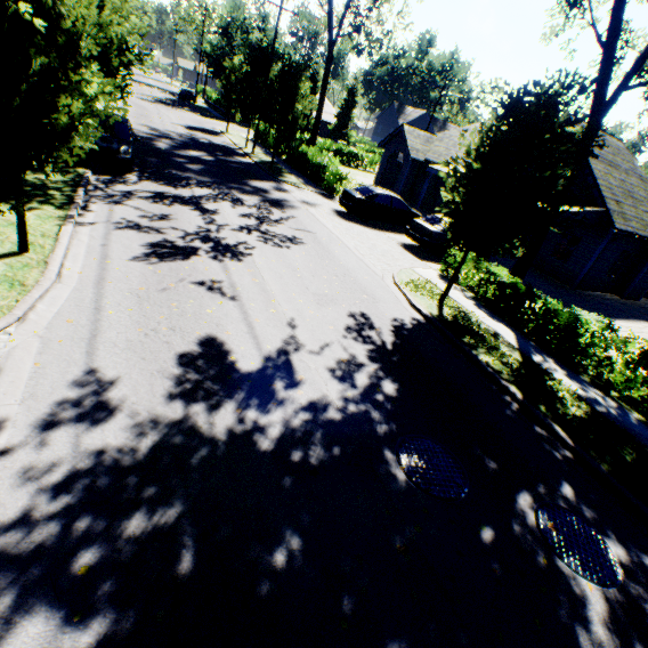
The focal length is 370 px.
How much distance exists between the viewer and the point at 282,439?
5.22 metres

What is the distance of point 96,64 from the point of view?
6.73m

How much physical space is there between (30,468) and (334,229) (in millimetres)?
13530

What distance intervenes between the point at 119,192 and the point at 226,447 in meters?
10.8

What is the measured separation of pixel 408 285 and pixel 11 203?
1100 centimetres

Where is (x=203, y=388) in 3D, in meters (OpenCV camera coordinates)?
(-1.84, 0.97, 5.57)

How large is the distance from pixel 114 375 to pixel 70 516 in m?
2.07

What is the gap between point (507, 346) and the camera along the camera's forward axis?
10.2 meters

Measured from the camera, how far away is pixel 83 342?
5.60m

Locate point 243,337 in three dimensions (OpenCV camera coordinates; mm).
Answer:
(-1557, 242, 7008)

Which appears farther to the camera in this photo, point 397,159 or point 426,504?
point 397,159

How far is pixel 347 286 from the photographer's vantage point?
420 inches

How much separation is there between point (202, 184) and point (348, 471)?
14539mm

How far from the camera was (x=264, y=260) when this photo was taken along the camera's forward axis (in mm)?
10484

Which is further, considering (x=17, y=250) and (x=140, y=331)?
(x=17, y=250)

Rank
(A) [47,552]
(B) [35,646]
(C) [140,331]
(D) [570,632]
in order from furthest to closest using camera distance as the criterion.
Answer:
(C) [140,331] > (D) [570,632] > (A) [47,552] > (B) [35,646]

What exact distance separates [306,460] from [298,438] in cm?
37

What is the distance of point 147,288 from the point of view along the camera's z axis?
7487 mm

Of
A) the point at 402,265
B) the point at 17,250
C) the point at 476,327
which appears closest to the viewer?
the point at 17,250

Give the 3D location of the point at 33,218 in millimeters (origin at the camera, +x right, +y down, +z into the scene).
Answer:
(-6806, -2479, 8301)

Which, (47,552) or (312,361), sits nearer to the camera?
(47,552)

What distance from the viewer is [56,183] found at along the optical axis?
10.6 metres

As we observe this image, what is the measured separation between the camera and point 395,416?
6.40 metres
